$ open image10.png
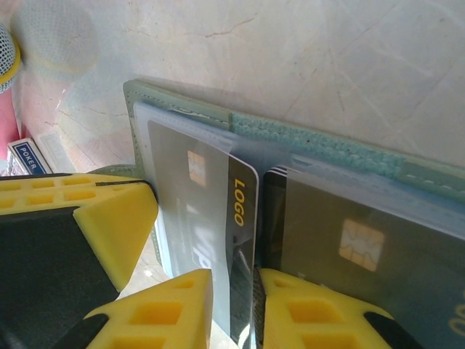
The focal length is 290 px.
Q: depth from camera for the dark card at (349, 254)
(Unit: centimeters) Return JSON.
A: {"estimate_cm": 6.9}
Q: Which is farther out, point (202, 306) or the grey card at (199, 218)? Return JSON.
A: {"estimate": "grey card at (199, 218)"}
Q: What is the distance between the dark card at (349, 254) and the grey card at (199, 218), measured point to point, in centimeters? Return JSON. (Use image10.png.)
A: {"estimate_cm": 5.3}
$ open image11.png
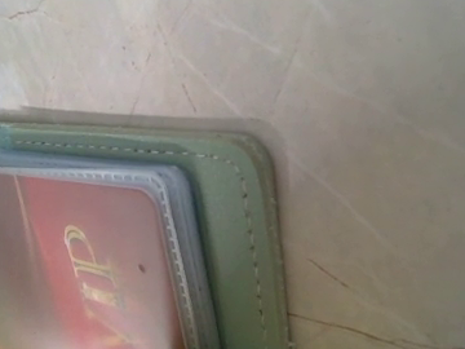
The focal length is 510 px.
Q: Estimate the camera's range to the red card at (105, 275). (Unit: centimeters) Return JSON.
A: {"estimate_cm": 8.9}
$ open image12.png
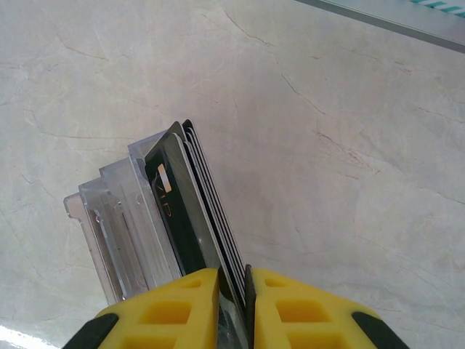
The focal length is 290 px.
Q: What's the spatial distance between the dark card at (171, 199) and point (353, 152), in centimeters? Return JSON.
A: {"estimate_cm": 15.8}
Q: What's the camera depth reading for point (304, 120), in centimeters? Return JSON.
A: {"estimate_cm": 21.4}
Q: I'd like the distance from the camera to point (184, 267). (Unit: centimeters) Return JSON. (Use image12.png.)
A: {"estimate_cm": 11.0}
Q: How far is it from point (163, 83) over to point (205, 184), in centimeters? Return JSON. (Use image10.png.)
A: {"estimate_cm": 3.9}
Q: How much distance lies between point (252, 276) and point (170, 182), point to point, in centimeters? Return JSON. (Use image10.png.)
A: {"estimate_cm": 4.8}
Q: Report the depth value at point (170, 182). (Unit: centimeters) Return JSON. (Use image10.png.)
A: {"estimate_cm": 11.3}
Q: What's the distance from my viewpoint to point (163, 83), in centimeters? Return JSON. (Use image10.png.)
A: {"estimate_cm": 10.1}
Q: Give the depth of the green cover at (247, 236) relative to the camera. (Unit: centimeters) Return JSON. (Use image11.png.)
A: {"estimate_cm": 7.6}
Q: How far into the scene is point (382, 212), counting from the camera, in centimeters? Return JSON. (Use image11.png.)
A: {"estimate_cm": 6.6}
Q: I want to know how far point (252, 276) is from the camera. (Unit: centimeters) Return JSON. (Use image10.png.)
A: {"estimate_cm": 9.0}
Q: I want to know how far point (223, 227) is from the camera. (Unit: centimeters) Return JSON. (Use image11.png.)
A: {"estimate_cm": 7.8}
